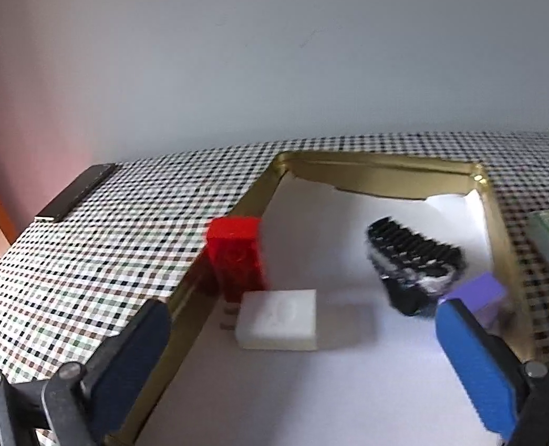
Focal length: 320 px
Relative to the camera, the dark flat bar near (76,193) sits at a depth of 43 cm.
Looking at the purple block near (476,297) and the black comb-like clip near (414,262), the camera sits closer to the purple block.
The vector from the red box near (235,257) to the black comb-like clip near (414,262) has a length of 11 cm.
